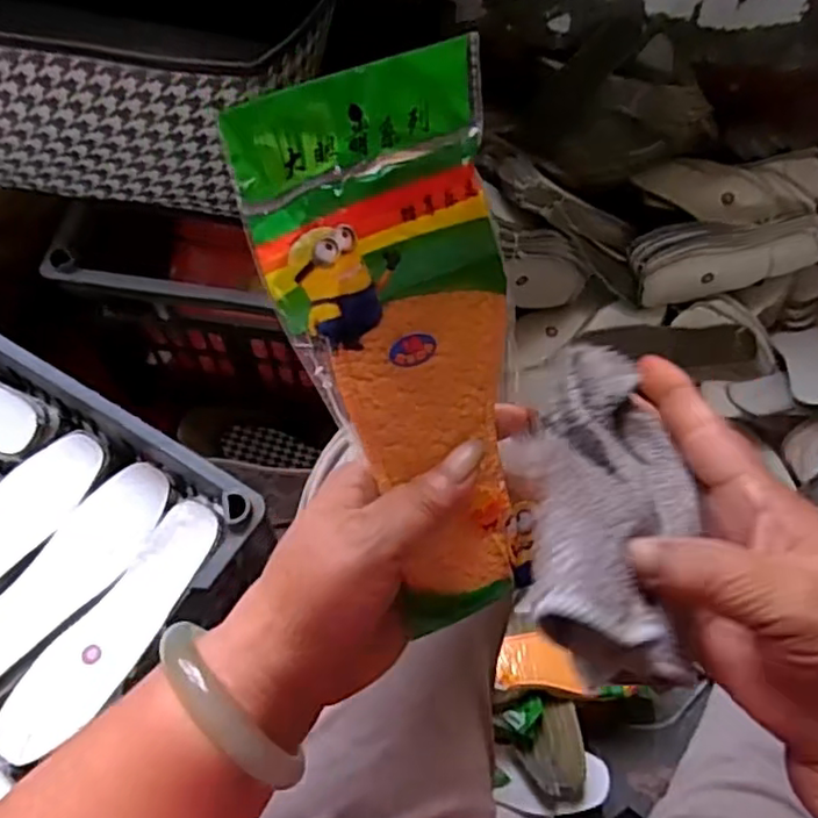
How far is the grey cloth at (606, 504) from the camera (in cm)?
28.4
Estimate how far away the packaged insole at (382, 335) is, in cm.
27.8
